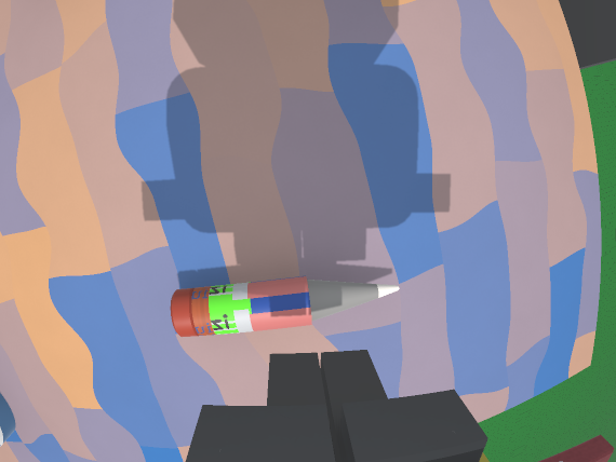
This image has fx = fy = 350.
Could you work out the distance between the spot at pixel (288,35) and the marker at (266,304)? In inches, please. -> ~4.0 in.
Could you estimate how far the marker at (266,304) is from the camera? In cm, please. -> ~12.1 cm.
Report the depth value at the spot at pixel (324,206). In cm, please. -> ~13.5 cm.
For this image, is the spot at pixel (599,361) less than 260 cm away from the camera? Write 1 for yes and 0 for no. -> 1
